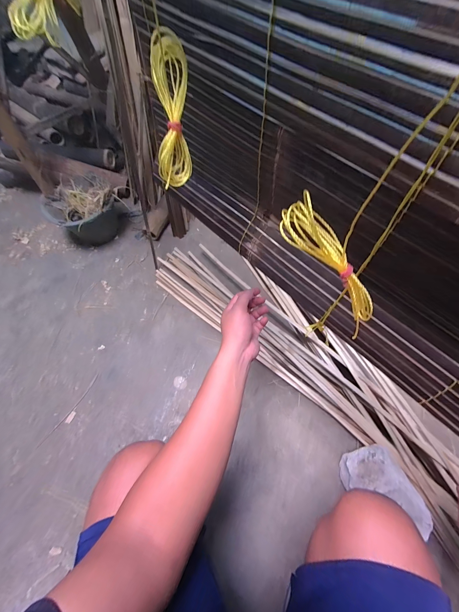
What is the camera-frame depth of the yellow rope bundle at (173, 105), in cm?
19.8
